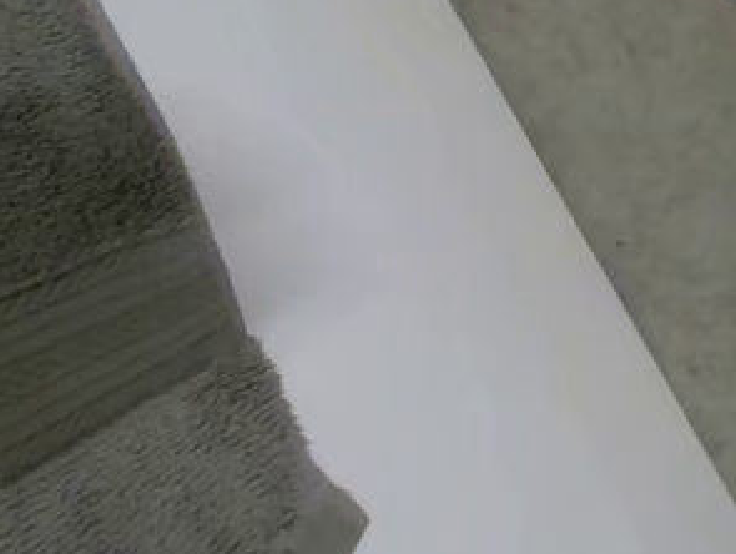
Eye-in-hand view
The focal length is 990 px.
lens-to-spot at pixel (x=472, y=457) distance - 39 cm.
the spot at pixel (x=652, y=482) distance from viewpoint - 54 cm.
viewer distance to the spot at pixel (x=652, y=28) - 59 cm.
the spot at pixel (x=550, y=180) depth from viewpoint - 64 cm.
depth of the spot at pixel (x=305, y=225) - 36 cm.
